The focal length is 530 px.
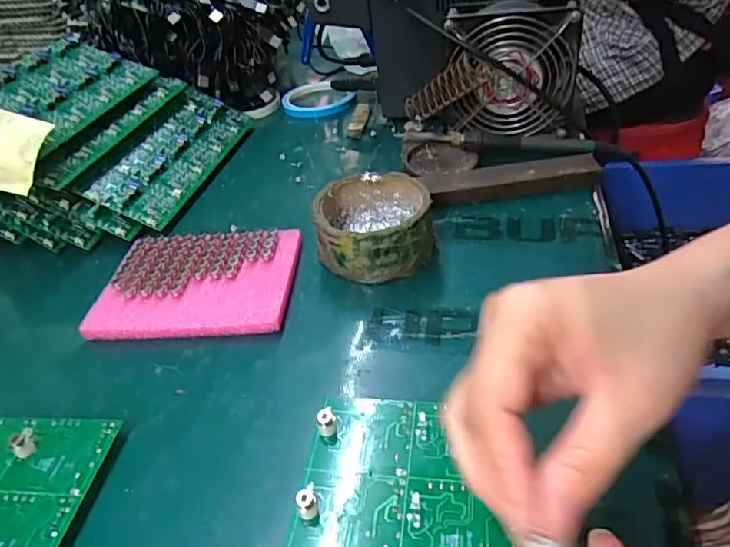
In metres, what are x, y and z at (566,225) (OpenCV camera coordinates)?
(0.161, -0.038, 0.425)

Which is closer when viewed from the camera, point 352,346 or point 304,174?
point 352,346

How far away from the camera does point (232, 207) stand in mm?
500

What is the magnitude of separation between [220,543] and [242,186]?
1.158 ft

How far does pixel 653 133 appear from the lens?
3.469ft

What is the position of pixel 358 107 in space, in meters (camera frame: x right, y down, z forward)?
(-0.008, -0.196, 0.632)

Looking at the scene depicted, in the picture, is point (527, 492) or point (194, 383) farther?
point (194, 383)

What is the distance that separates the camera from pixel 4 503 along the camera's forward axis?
27.8 cm

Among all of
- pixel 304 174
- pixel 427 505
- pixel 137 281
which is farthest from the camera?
pixel 304 174

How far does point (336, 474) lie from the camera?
0.274 m

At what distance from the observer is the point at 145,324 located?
0.371 metres

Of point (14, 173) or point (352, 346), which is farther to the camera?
point (14, 173)

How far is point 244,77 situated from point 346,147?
0.580 feet

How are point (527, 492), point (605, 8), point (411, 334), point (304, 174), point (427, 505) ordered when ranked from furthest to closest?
point (605, 8) → point (304, 174) → point (411, 334) → point (427, 505) → point (527, 492)

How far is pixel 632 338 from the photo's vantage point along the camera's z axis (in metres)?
0.195

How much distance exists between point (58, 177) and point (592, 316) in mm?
427

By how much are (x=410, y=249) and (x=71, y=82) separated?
38.1 centimetres

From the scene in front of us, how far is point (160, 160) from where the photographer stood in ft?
1.704

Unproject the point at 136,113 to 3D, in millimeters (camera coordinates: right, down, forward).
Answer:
(-229, -161, 536)

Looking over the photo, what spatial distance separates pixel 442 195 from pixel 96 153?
1.023ft

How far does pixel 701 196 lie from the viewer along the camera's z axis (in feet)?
3.449

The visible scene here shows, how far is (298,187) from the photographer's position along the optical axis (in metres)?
0.517

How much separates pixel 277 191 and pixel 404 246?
18.6cm
